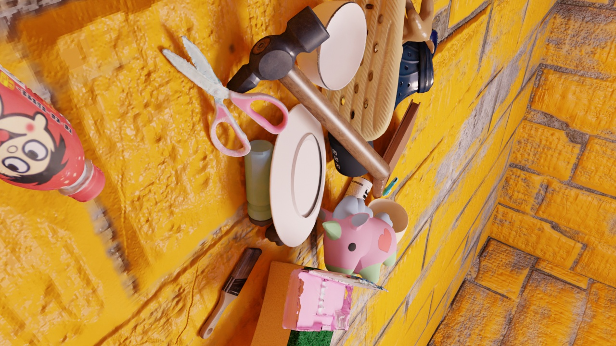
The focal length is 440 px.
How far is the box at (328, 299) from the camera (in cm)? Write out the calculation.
Opposite edges: (290, 275), (386, 291)
Actual size across the view ≈ 14.9 cm
Size in pixels = sqrt((386 - 290)^2 + (291 - 275)^2) = 97 px
Depth = focal length * actual size / size in pixels = 440 * 14.9 / 97 = 67.6 cm
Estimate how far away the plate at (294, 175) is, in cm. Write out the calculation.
Opposite edges: (300, 104), (292, 247)
Actual size across the view ≈ 21.0 cm
Size in pixels = sqrt((300 - 292)^2 + (247 - 104)^2) = 143 px
Depth = focal length * actual size / size in pixels = 440 * 21.0 / 143 = 64.6 cm
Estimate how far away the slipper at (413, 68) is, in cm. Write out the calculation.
Opposite edges: (434, 30), (395, 107)
Actual size across the view ≈ 16.1 cm
Size in pixels = sqrt((434 - 395)^2 + (107 - 30)^2) = 86 px
Depth = focal length * actual size / size in pixels = 440 * 16.1 / 86 = 82.4 cm
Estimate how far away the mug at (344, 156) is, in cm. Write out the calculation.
Opposite edges: (328, 133), (367, 173)
Actual size across the view ≈ 9.6 cm
Size in pixels = sqrt((367 - 328)^2 + (173 - 133)^2) = 56 px
Depth = focal length * actual size / size in pixels = 440 * 9.6 / 56 = 75.4 cm
